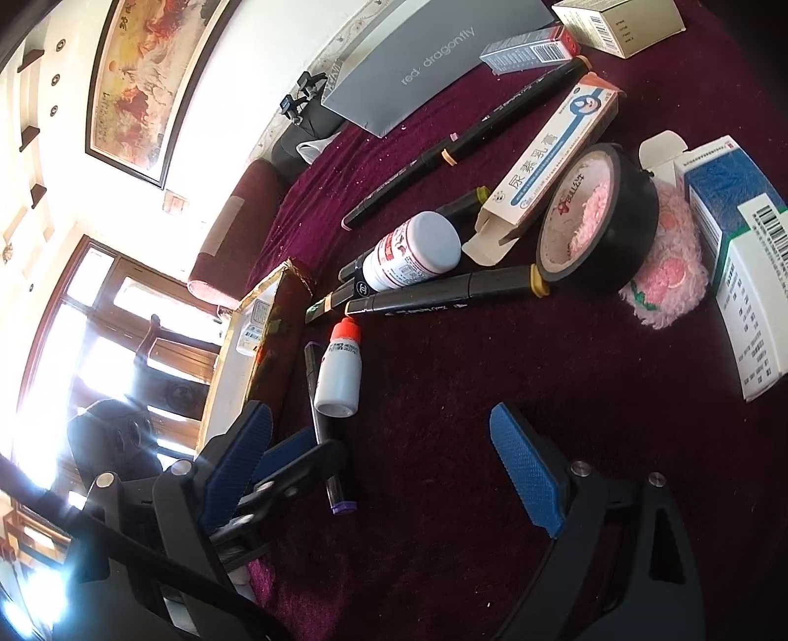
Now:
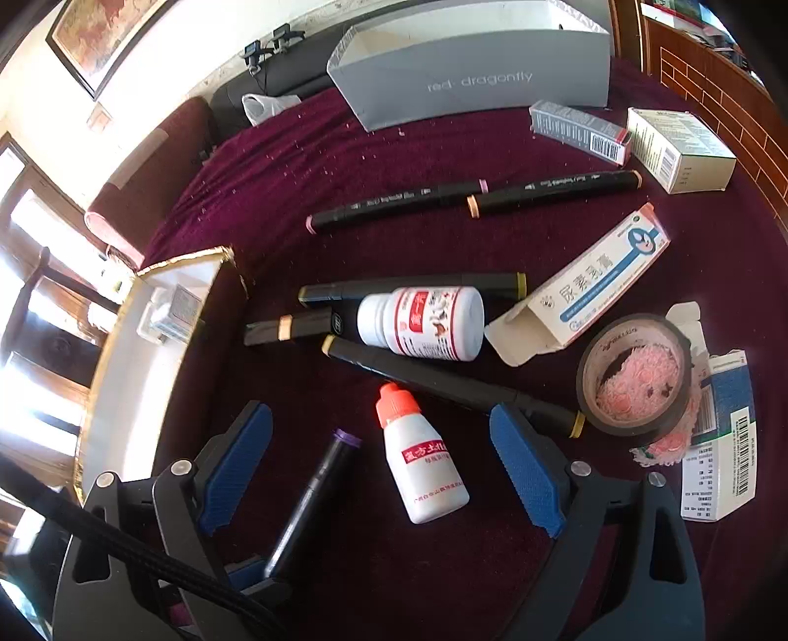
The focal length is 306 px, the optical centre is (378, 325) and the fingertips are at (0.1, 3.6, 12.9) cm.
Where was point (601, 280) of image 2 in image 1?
[547, 155]
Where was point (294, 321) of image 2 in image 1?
[333, 295]
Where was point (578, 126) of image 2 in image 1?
[519, 48]
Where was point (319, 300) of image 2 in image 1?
[349, 273]
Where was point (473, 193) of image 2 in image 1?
[446, 146]
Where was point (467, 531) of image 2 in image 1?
[464, 439]
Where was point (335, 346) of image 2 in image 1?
[351, 305]
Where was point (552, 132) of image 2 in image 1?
[508, 66]
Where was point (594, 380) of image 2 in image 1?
[561, 246]
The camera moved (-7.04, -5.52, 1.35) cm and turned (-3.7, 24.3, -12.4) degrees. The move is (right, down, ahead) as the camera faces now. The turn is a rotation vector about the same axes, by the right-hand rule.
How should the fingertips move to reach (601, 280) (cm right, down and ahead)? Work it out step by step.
In image 1: (547, 155)
Lens distortion: large, but it mostly cancels out here
Without the rotation = (547, 155) rotated by (3.7, -24.3, 12.4) degrees = (436, 178)
Disparity in x = 436 - 601 = -165 px
Pixels from centre = 436 - 378 = 58 px
Depth = (focal length × move right - pixels from centre × move ahead) / disparity = (306 × (-7.04) - 58 × 1.35) / (-165) = (-2154.24 - 78.3) / (-165) = -2232.54 / (-165) = 13.5 cm
Right of the camera ≈ 12.4 cm
Down from the camera ≈ -2.5 cm
Offset = (right, down, depth) - fingertips = (12.4, -2.5, 13.5) - (0.1, 3.6, 12.9) = (12.3, -6.1, 0.6) cm
Is that point where the fingertips would close? no
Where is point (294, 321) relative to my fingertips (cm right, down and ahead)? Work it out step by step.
In image 1: (333, 295)
Lens distortion: small
Without the rotation = (333, 295) rotated by (3.7, -24.3, 12.4) degrees = (194, 241)
Disparity in x = 194 - 294 = -100 px
Pixels from centre = 194 - 378 = -184 px
Depth = (focal length × move right - pixels from centre × move ahead) / disparity = (306 × (-7.04) - (-184) × 1.35) / (-100) = (-2154.24 - (-248.4)) / (-100) = -1905.84 / (-100) = 19.1 cm
Right of the camera ≈ -5.4 cm
Down from the camera ≈ -0.3 cm
Offset = (right, down, depth) - fingertips = (-5.4, -0.3, 19.1) - (0.1, 3.6, 12.9) = (-5.5, -3.9, 6.2) cm
Is that point where the fingertips would close? no
